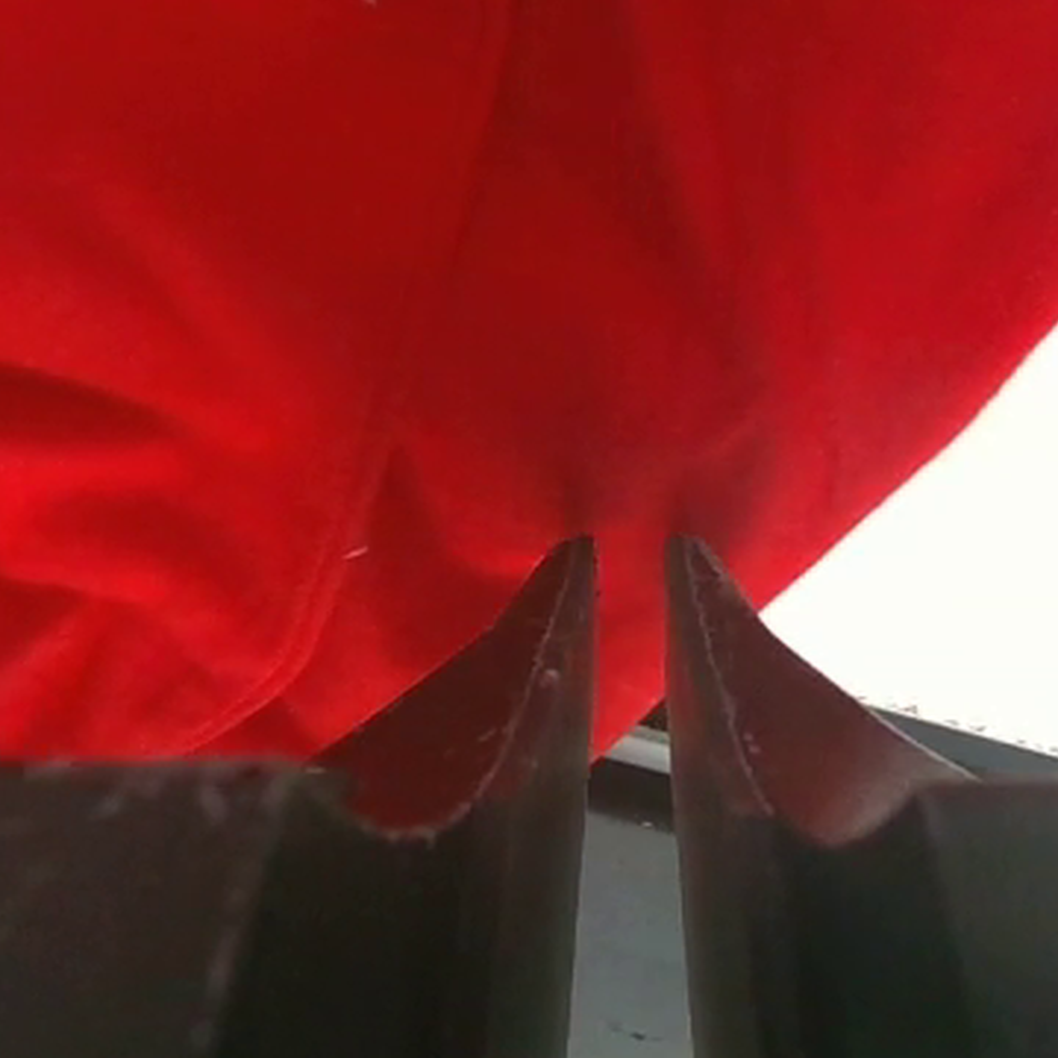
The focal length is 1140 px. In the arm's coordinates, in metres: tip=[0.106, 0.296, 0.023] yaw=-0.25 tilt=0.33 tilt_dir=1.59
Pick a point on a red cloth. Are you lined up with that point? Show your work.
Red cloth: at (298, 166)
Where the gripper would land: (631, 561)
Error right in the picture ≈ -0.035 m
Error up in the picture ≈ 0.054 m
Picture right, in the arm's axes = (cos(yaw), sin(yaw)) = (cos(-0.25), sin(-0.25)) = (0.969, -0.247)
Picture up, in the arm's axes = (-sin(yaw), cos(yaw)) = (0.247, 0.969)
Move = error right × picture right + error up × picture up = -0.035 × (0.969, -0.247) + 0.054 × (0.247, 0.969) = (-0.021, 0.061) m
Goal = tip + move = (0.106, 0.296) + (-0.021, 0.061) = (0.085, 0.357) m
Length of the move = √((-0.021)² + 0.061²) = 0.065 m
Lined up (within 0.02 m)? 0.065 ≥ 0.02, so no
